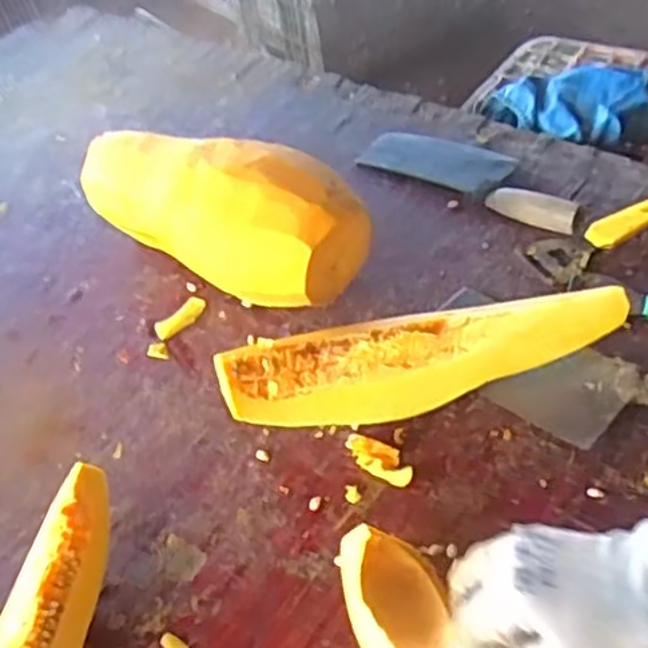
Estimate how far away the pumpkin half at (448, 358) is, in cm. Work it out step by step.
Edges: (219, 390), (625, 322)
Actual span: about 33.3 cm
Apparent span = sqrt((625 - 219)^2 + (390 - 322)^2) = 412 px
Focal length: about 810 px
Depth = focal length * actual span / apparent span = 810 * 33.3 / 412 = 65.5 cm
